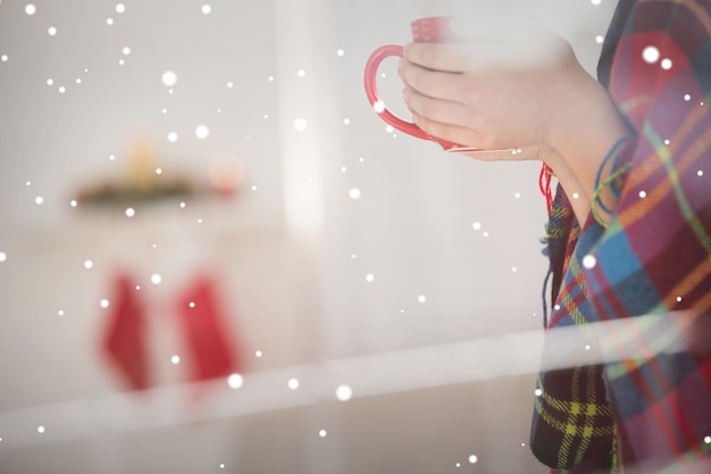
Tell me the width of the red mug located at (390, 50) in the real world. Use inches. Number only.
4.3
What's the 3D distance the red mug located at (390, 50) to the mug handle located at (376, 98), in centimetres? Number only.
4.2
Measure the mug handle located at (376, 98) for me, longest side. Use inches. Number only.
2.9
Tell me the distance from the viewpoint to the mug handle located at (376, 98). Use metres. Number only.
0.783
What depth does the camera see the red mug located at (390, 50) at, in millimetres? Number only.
767
